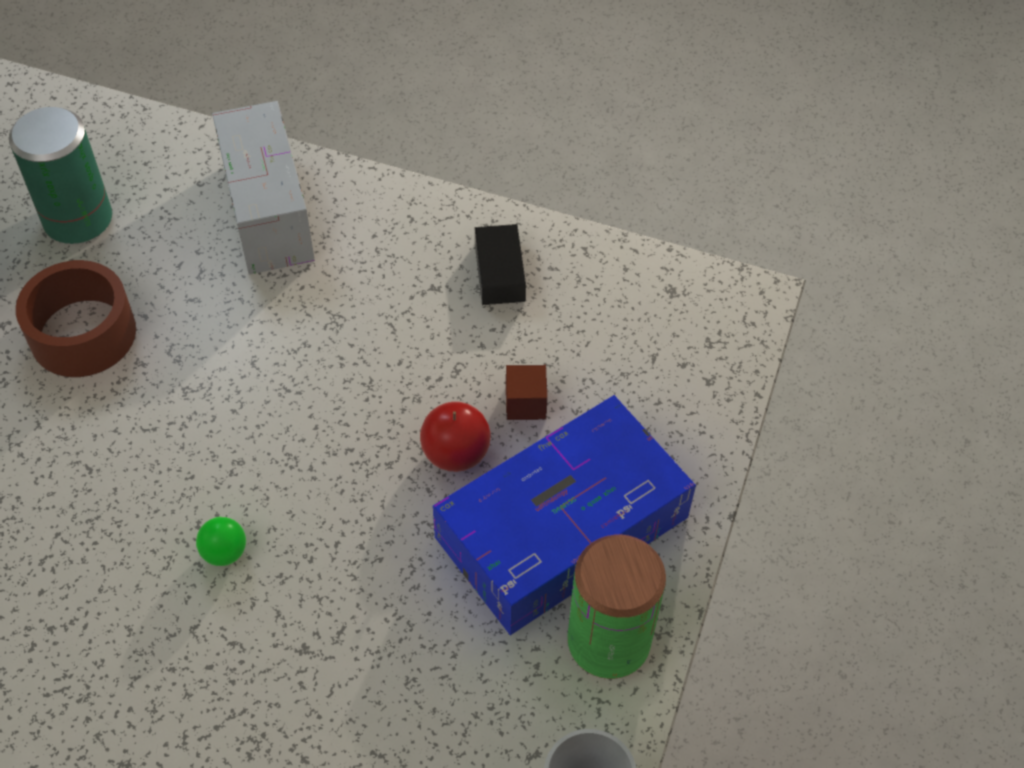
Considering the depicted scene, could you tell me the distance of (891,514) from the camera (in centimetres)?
204.0

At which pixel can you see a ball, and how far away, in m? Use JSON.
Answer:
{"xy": [221, 541], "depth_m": 1.120}

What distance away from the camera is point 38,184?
1.262 m

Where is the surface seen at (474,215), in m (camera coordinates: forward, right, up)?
(1.362, -0.036, 0.163)

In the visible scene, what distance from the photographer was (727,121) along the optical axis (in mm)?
2474

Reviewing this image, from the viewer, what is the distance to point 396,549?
1.160m

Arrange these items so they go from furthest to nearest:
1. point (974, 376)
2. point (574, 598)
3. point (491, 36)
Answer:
point (491, 36), point (974, 376), point (574, 598)

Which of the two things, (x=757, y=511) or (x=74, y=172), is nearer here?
(x=74, y=172)

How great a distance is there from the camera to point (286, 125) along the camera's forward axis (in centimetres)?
245.3

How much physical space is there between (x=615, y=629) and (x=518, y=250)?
0.419 m

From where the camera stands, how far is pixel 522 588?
42.52 inches

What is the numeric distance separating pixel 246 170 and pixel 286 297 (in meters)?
0.121

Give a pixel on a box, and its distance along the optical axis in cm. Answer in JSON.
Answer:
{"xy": [559, 510], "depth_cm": 111.8}

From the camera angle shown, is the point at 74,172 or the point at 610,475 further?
the point at 74,172

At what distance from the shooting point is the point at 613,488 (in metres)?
1.130

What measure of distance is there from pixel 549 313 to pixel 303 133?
49.89 inches

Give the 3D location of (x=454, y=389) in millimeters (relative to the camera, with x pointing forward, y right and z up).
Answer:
(1249, -51, -5)

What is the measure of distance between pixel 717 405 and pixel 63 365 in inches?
22.64

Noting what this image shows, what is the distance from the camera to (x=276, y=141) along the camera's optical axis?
131.1 centimetres
